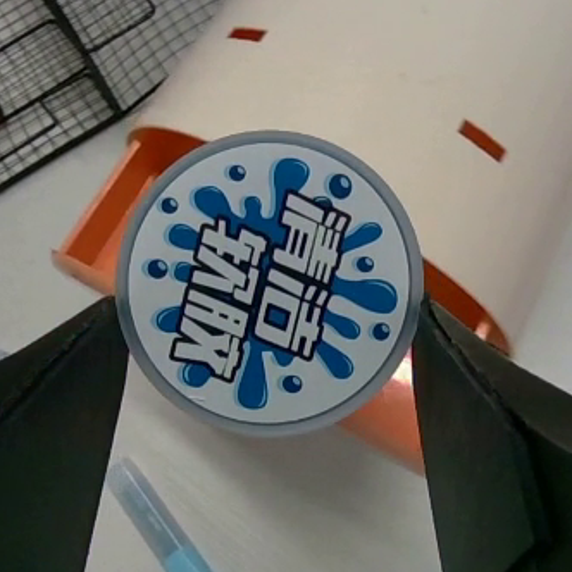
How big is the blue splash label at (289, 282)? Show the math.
Real span ≈ 6.3 cm
Edges: (118, 282), (421, 282)
Span in pixels = 421 − 118 = 303 px
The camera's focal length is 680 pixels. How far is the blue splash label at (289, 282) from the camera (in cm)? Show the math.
Depth = focal length × real span / span in pixels = 680 × 6.3 / 303 = 14.1 cm
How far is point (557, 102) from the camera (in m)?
0.291
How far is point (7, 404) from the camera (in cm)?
8.8
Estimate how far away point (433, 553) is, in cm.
44.2
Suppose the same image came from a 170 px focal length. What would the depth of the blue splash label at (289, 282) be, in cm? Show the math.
Depth = focal length × real span / span in pixels = 170 × 6.3 / 303 = 3.5 cm
